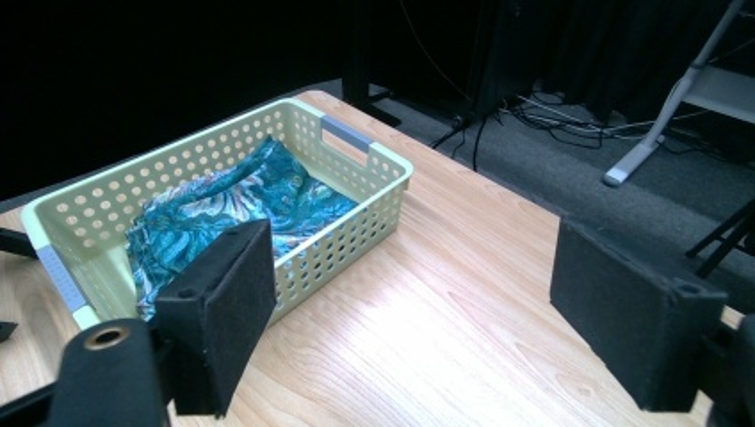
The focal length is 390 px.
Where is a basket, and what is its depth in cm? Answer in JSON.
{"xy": [77, 217], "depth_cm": 36.3}
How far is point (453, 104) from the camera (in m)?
1.723
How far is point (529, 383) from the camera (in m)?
0.320
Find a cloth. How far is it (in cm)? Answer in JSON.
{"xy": [262, 189], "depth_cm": 44.0}
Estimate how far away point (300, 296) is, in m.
0.357
